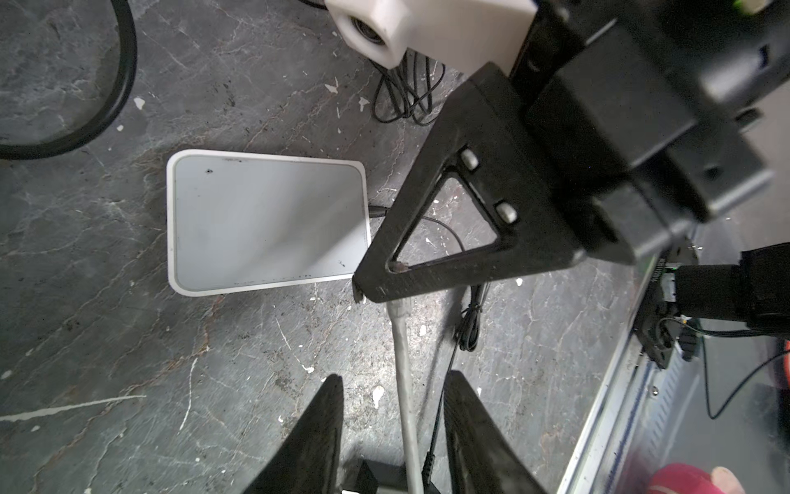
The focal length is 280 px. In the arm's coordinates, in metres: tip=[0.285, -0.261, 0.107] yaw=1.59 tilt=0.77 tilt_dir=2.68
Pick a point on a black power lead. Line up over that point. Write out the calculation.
Black power lead: pixel (121, 86)
Going straight down, the gripper lands at: (330, 346)
Error right in the picture ≈ -0.112 m
Error up in the picture ≈ 0.121 m
Picture right, in the arm's axes = (cos(yaw), sin(yaw)) = (cos(1.59), sin(1.59)) = (-0.019, 1.000)
Picture up, in the arm's axes = (-sin(yaw), cos(yaw)) = (-1.000, -0.019)
Move = error right × picture right + error up × picture up = -0.112 × (-0.019, 1.000) + 0.121 × (-1.000, -0.019) = (-0.119, -0.114) m
New position = tip + move = (0.285, -0.261) + (-0.119, -0.114) = (0.166, -0.375) m
Distance to move = √((-0.119)² + (-0.114)²) = 0.165 m
Lined up to begin with (within 0.02 m)? 0.165 ≥ 0.02, so no
